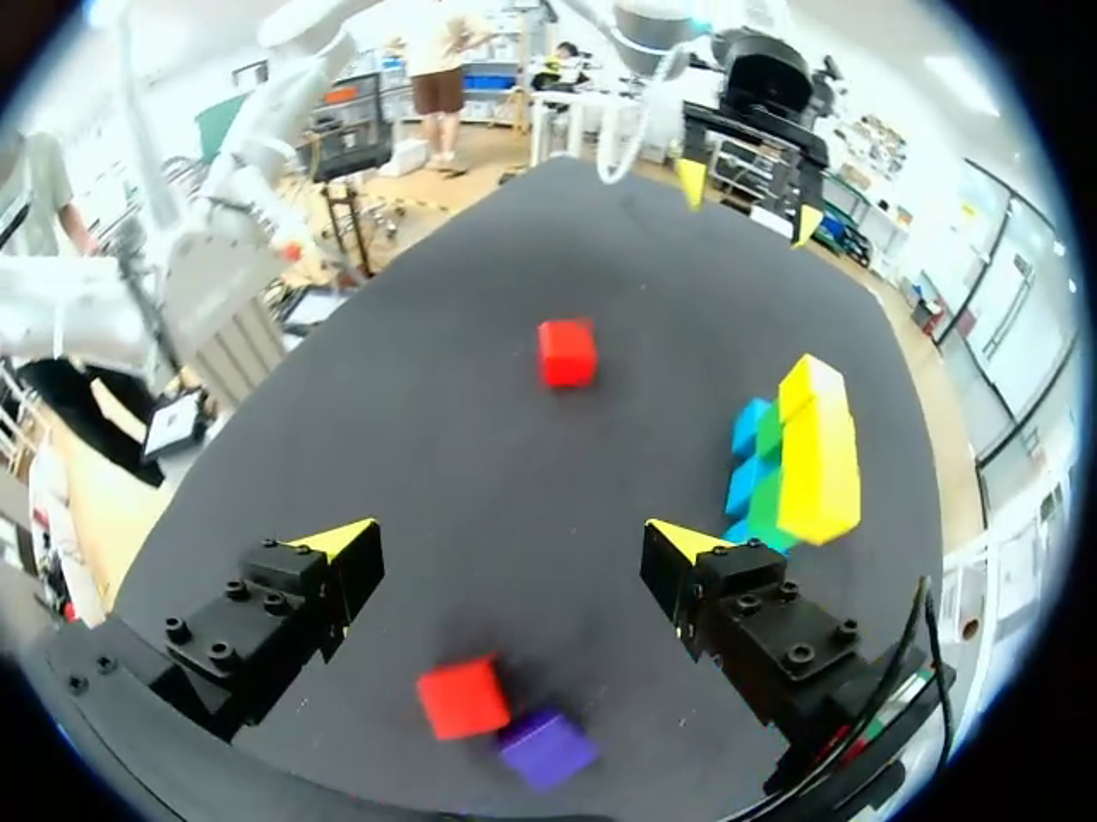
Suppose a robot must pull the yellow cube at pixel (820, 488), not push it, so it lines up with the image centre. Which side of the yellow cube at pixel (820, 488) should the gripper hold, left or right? left
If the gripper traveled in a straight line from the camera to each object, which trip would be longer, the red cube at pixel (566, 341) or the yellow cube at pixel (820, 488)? the red cube
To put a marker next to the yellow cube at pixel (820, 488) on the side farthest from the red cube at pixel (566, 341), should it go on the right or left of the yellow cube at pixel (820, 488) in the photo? right
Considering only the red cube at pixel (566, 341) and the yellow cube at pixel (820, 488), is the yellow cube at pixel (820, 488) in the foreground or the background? the foreground
